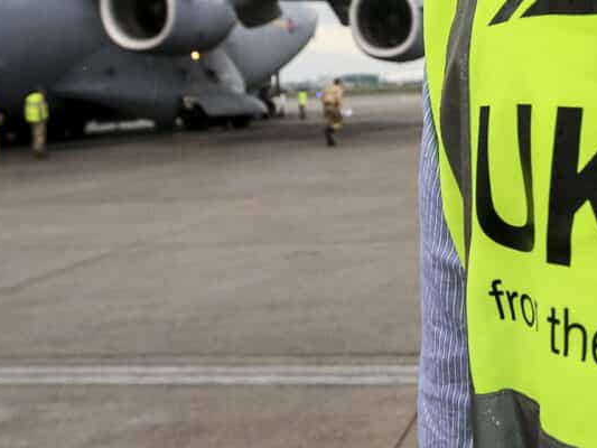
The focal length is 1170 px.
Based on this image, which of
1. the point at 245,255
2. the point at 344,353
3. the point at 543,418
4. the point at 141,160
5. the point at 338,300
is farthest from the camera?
the point at 141,160

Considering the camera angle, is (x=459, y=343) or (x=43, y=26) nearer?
(x=459, y=343)

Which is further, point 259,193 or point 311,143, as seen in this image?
point 311,143

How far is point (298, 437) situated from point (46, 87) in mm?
13911

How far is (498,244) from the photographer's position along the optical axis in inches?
42.1

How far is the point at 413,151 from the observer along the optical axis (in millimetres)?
14572

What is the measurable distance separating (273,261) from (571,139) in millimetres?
5732

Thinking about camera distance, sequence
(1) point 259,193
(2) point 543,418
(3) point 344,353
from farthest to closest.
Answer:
(1) point 259,193 > (3) point 344,353 > (2) point 543,418

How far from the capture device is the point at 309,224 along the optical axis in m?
8.10

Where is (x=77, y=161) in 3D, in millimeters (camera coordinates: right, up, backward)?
(-2760, 784, -15225)

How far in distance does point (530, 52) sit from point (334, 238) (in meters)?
6.41

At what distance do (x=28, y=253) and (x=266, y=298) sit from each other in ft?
7.87

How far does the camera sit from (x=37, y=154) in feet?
54.1

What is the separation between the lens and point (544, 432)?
3.40 feet

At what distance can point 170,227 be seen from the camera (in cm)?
831

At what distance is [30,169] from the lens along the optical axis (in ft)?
47.2

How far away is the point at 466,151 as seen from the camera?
1.10 metres

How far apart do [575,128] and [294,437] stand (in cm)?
277

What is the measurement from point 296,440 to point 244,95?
16.4 meters

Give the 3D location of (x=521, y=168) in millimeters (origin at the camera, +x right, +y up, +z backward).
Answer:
(195, 49, -1018)

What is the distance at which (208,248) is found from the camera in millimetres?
7284

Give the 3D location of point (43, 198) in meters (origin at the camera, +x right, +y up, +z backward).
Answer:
(-2.26, 0.23, -10.82)

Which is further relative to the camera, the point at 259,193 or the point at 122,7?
the point at 122,7
